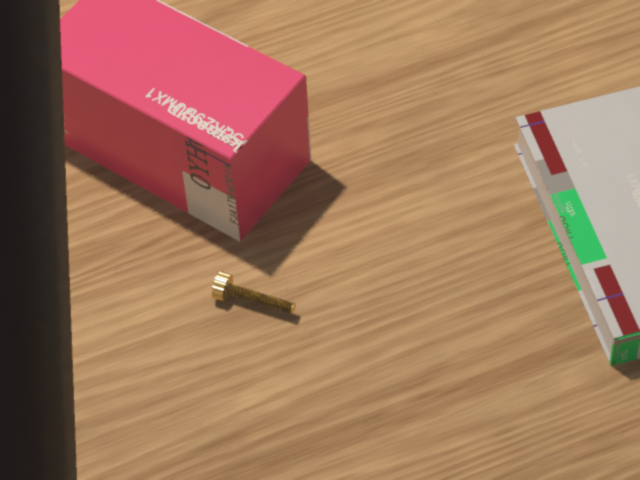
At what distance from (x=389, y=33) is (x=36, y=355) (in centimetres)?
51.5

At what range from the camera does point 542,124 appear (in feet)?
3.490

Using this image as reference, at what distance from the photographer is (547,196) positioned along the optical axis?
3.447 ft

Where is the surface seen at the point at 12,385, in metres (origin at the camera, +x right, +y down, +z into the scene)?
(-0.102, 0.048, 0.665)

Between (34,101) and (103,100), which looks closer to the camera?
(34,101)

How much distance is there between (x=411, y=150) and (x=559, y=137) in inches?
3.24

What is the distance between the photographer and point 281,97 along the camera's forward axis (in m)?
1.019

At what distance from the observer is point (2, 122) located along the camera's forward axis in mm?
587

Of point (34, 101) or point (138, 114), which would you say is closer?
point (34, 101)

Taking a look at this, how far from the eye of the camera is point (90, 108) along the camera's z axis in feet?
3.441

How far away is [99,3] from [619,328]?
1.056ft

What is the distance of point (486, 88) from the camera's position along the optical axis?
1.111m

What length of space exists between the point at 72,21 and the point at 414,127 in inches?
7.64

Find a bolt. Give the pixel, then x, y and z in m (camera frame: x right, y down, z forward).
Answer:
(229,288), at (-0.046, 0.025, 1.027)

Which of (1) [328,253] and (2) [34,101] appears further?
(1) [328,253]

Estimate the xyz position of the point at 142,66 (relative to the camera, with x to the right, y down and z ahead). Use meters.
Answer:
(-0.092, -0.089, 1.035)

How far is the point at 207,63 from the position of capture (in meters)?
1.035

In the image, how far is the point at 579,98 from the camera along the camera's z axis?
110.4 centimetres
